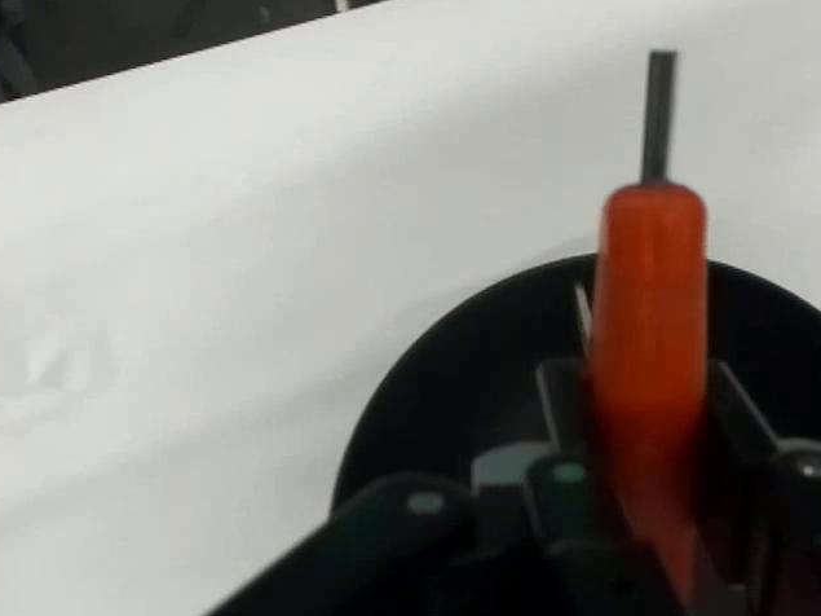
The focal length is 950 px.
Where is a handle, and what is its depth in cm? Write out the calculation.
Pixel: (653, 285)
Edge pixels: (591, 322), (707, 326)
Size in pixels = sqrt((707 - 591)^2 + (326 - 322)^2) = 116 px
Physical size: about 1.8 cm
Depth = focal length * physical size / size in pixels = 950 * 1.8 / 116 = 14.7 cm
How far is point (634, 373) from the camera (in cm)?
14.9
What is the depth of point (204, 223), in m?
0.396
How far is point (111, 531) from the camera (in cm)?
38.2
